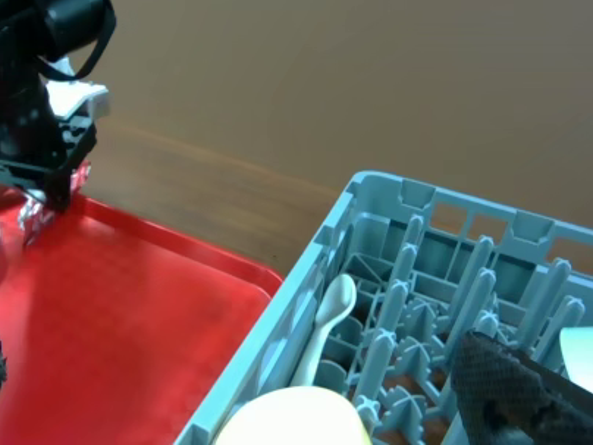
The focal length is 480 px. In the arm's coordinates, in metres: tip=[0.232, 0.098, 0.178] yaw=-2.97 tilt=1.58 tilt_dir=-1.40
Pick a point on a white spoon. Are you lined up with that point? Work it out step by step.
White spoon: pixel (338, 303)
Where the gripper would land if lowered vertically: below the picture
Gap right in the picture: about 0.098 m
Gap up in the picture: about 0.210 m
Picture right, in the arm's axes = (cos(yaw), sin(yaw)) = (cos(-2.97), sin(-2.97)) = (-0.985, -0.171)
Picture up, in the arm's axes = (-sin(yaw), cos(yaw)) = (0.171, -0.985)
Move = gap right * picture right + gap up * picture up = 0.098 * (-0.985, -0.171) + 0.210 * (0.171, -0.985) = (-0.061, -0.224) m
Target = tip + move = (0.232, 0.098) + (-0.061, -0.224) = (0.171, -0.126) m
Length of the move = sqrt((-0.061)^2 + (-0.224)^2) = 0.232 m
Lined up (within 0.02 m)? 0.232 >= 0.02, so no
